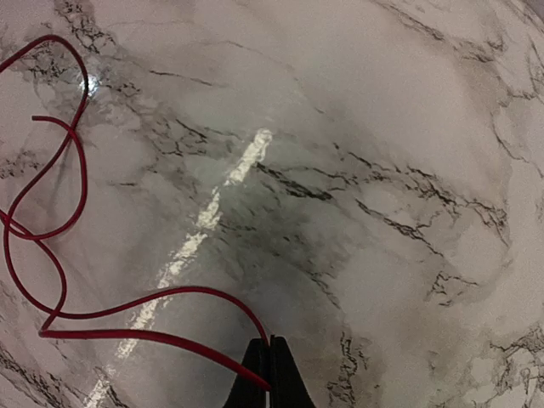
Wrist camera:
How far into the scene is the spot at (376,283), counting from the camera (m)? 0.105
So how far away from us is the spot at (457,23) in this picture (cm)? 11.2
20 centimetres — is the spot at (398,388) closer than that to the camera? yes
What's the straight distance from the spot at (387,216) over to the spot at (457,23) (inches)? 4.5
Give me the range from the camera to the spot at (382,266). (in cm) 10.5
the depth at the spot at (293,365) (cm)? 7.3
